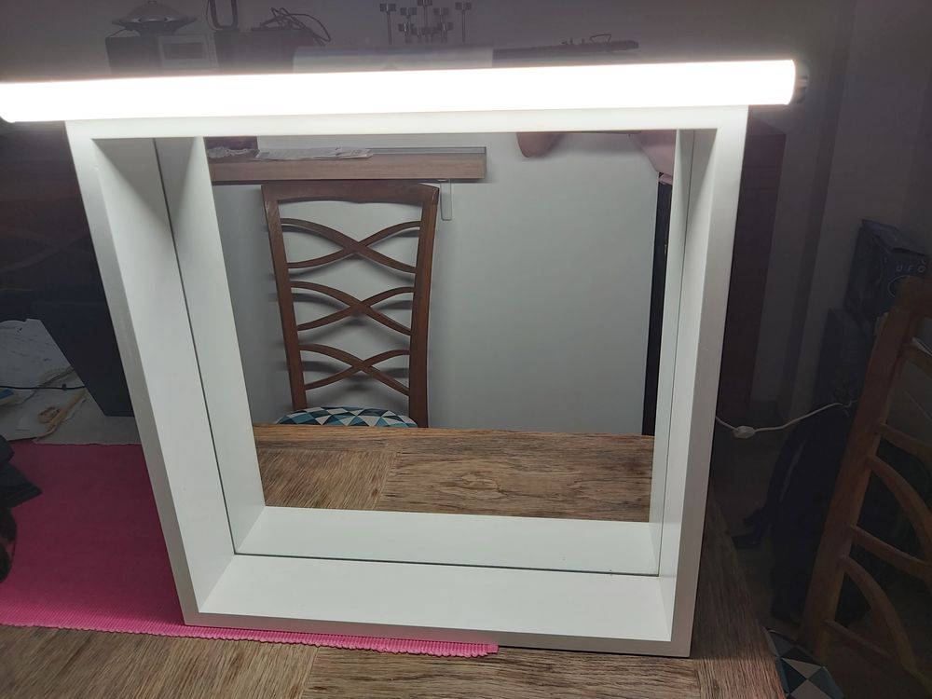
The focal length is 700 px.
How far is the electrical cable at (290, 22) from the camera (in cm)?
208.4
